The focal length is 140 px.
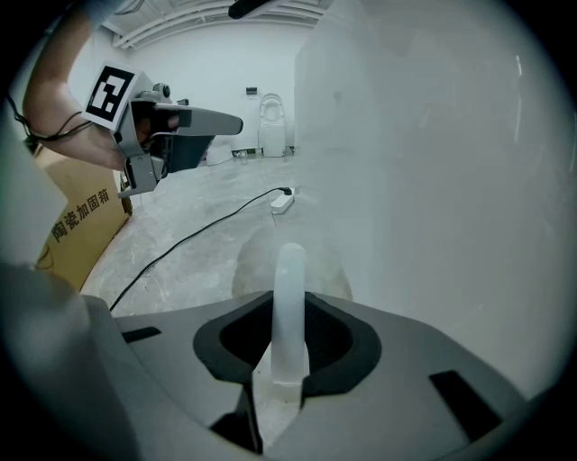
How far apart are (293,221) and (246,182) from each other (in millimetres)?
570

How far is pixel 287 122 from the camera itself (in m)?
2.079

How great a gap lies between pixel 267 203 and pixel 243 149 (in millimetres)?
2188

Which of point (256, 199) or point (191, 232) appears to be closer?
point (191, 232)

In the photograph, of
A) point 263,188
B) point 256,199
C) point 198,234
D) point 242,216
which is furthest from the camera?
point 263,188

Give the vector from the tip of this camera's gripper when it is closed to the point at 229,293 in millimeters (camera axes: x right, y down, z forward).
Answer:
(-121, 92, 155)

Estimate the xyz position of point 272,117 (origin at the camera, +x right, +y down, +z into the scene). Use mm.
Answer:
(-260, -1700, 1795)

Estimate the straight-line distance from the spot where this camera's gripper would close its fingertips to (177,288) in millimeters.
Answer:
313

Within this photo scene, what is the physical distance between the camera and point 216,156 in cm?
159.7

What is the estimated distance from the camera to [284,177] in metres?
0.940

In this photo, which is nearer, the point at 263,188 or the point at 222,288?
the point at 222,288

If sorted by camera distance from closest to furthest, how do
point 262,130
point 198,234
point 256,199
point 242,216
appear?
point 198,234
point 242,216
point 256,199
point 262,130

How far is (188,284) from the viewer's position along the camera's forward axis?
0.881 feet

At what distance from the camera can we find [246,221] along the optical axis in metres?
0.479

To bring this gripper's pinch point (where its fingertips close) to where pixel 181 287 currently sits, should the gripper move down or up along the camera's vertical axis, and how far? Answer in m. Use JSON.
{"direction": "down", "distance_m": 0.093}

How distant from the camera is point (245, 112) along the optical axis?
1.840 m

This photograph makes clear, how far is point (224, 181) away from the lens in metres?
0.916

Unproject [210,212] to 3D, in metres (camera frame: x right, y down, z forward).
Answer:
(-0.339, -0.057, 0.540)

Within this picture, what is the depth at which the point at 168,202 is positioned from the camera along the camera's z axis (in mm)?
676

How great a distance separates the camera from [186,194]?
750mm

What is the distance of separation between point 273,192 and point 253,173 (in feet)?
1.674

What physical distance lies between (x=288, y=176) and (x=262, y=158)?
1.057m

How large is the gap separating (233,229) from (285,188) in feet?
0.963

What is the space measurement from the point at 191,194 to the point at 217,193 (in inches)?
8.22

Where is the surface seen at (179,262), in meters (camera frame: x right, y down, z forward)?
(-0.310, 0.103, 0.320)

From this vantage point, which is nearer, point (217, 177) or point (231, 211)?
point (231, 211)
